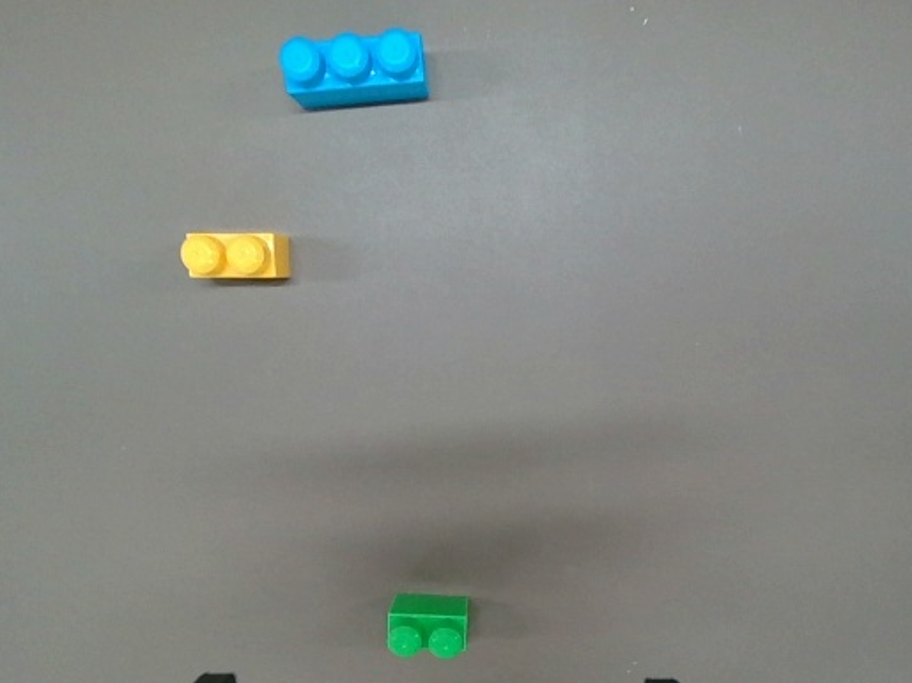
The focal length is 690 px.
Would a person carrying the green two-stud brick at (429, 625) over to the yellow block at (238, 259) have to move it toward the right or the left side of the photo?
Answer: Left
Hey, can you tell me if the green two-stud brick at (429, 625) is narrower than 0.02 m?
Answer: No
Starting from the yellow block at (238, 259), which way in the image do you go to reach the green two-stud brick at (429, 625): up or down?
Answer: Down
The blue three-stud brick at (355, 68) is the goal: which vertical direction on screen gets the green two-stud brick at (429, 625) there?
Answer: Up
